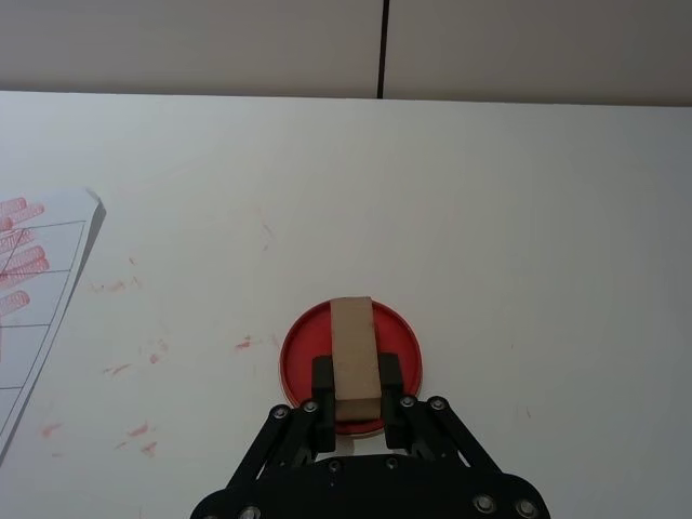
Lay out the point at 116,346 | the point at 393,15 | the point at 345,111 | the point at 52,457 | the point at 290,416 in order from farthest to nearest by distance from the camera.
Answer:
the point at 345,111 → the point at 393,15 → the point at 116,346 → the point at 52,457 → the point at 290,416

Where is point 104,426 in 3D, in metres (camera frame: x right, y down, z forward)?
(-0.107, 0.075, 0.189)

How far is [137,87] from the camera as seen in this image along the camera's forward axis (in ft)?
1.116

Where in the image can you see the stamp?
(354, 346)

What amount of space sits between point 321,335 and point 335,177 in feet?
0.375

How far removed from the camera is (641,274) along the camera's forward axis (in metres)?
0.231

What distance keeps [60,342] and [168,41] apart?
0.223 meters

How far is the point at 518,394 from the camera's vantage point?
19.3cm

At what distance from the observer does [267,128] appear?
30.5cm

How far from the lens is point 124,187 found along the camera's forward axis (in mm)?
274

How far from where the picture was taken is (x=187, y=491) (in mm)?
171

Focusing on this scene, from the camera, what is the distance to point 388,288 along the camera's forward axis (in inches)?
9.04

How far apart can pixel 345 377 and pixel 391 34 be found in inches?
9.35

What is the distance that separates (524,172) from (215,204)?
199 mm

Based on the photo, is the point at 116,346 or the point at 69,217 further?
the point at 69,217

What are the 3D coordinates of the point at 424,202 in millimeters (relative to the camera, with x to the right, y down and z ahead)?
(49, -35, 263)

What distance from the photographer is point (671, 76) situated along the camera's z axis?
0.296m

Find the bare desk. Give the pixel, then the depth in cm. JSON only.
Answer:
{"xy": [519, 216], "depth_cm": 25.6}

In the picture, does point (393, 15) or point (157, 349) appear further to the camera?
point (393, 15)
